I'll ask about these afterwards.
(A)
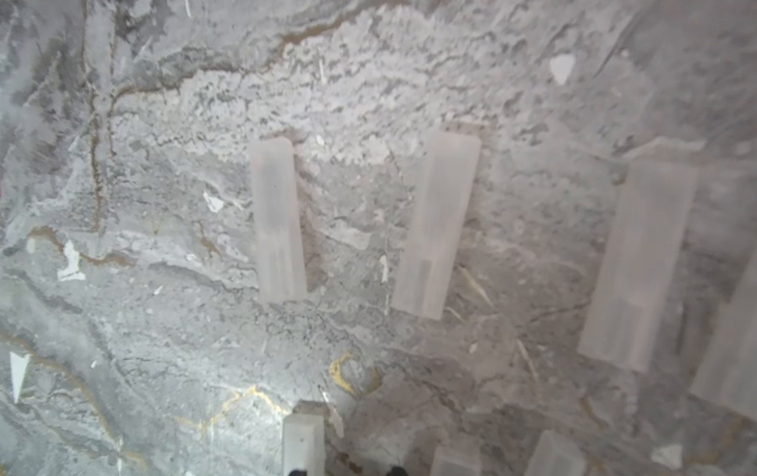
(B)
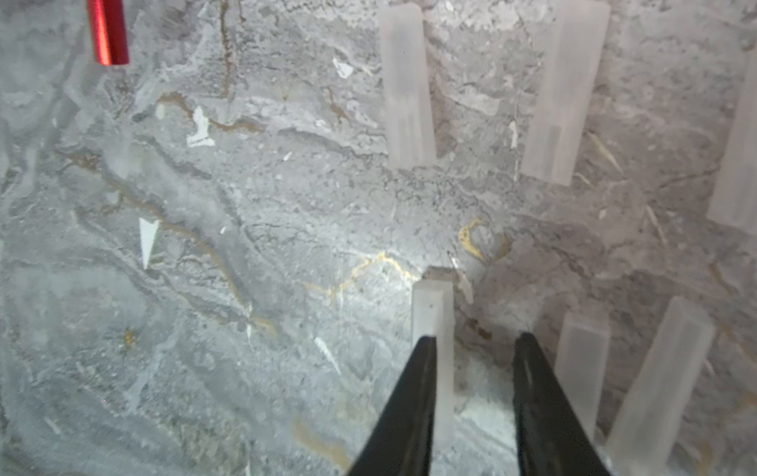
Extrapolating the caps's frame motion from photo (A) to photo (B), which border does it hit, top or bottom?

Top.

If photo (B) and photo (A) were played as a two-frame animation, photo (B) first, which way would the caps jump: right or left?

Left.

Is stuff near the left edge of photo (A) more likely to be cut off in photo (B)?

No.

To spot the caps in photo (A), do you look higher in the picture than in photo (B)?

No.

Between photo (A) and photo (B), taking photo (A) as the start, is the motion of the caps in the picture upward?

Yes.

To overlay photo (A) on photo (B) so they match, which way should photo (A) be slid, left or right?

Right.

